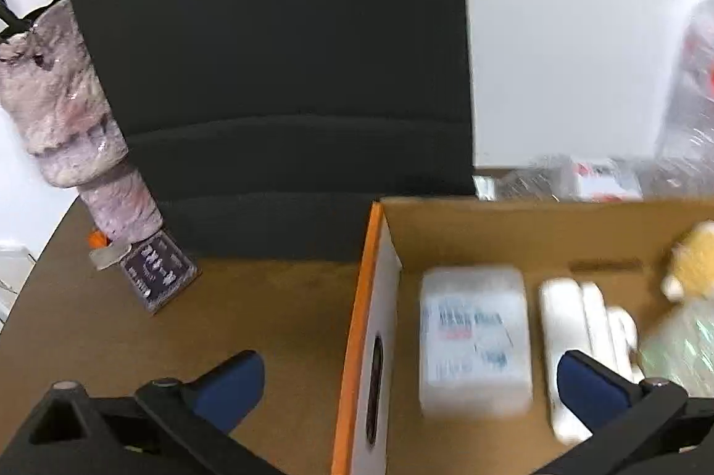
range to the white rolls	26.7 cm.
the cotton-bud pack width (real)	6.2 cm.
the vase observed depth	27.9 cm.
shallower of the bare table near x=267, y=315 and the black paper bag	The black paper bag.
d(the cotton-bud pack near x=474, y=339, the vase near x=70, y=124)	33.6 cm.
